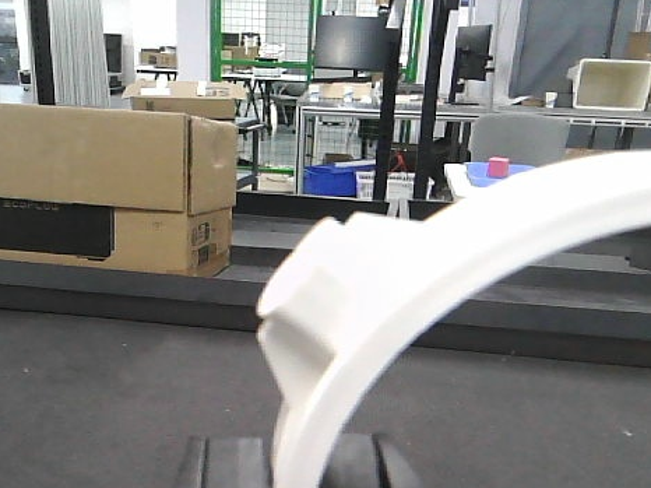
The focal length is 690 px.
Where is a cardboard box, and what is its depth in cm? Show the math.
Pixel: (123, 189)
Opposite edges: (46, 262), (57, 106)
Size in pixels = sqrt((57 - 46)**2 + (262 - 106)**2) = 156 px
Actual size ~ 22.5 cm
Distance from the camera = focal length * actual size / size in pixels = 690 * 22.5 / 156 = 99.5 cm
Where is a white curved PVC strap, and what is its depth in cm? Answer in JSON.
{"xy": [368, 283], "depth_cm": 8.8}
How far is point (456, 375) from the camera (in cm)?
87.3
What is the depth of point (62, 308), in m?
1.016
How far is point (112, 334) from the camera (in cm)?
95.6
